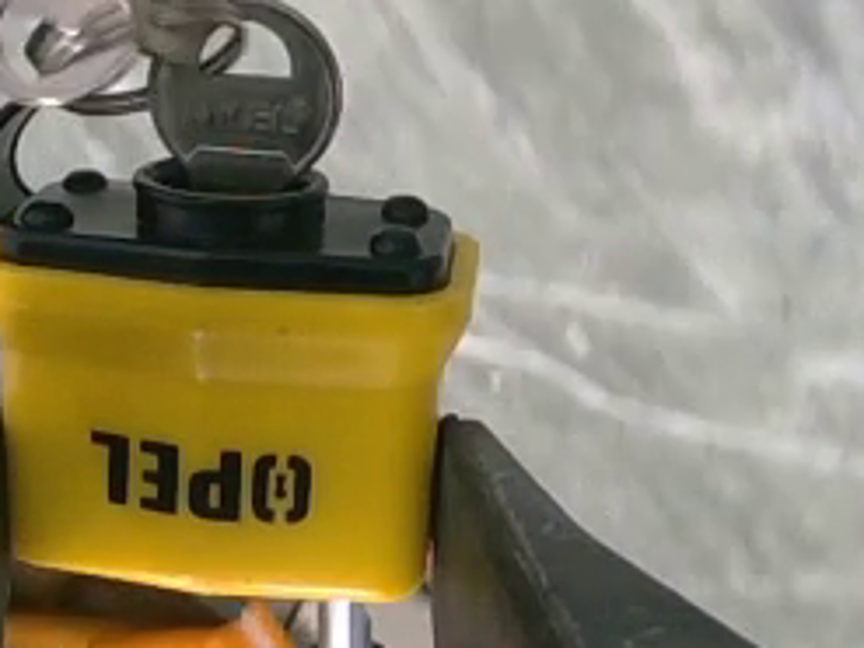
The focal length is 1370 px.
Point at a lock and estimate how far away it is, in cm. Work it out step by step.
Location: (222, 352)
Edge pixels: (155, 584), (229, 181)
Apparent size = sqrt((229 - 155)^2 + (584 - 181)^2) = 410 px
Actual size: about 4.0 cm
Distance = focal length * actual size / apparent size = 1370 * 4.0 / 410 = 13.4 cm
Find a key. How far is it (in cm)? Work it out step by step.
Location: (239, 127)
Edge pixels: (180, 156), (324, 39)
Apparent size = sqrt((324 - 180)^2 + (156 - 39)^2) = 186 px
Actual size: about 1.8 cm
Distance = focal length * actual size / apparent size = 1370 * 1.8 / 186 = 13.3 cm
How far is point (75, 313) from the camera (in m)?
0.129
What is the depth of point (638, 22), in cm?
21.7
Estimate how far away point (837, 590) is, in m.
0.285
